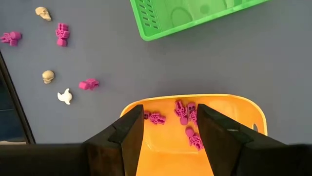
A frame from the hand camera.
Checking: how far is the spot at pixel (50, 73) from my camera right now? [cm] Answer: 26cm
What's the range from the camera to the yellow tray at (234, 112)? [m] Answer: 0.21m
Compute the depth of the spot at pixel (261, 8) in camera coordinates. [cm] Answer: 19cm
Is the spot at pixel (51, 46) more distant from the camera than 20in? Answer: no
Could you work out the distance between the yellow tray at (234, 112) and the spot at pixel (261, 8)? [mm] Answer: 129mm
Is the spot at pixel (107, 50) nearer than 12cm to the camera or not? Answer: no
